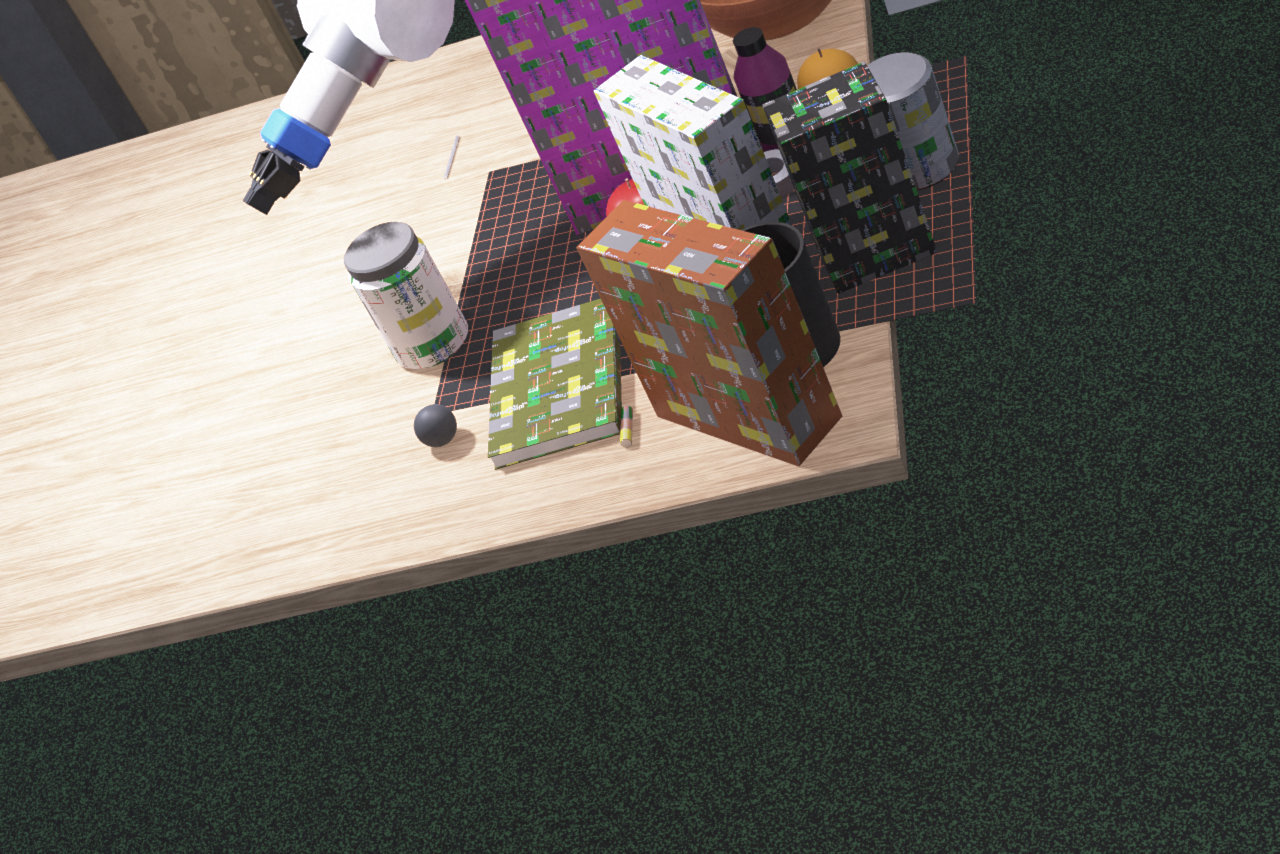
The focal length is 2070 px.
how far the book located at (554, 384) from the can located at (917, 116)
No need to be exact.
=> 0.4 m
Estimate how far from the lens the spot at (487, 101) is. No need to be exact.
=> 2.3 m
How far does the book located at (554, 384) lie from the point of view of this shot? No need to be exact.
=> 1.9 m
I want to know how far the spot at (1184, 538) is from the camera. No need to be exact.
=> 2.6 m
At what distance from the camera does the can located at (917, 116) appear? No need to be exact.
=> 1.9 m
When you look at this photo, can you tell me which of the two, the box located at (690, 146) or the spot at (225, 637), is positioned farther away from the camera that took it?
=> The spot at (225, 637)
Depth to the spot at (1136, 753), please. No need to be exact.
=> 2.4 m
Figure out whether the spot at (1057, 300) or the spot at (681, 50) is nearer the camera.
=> The spot at (681, 50)
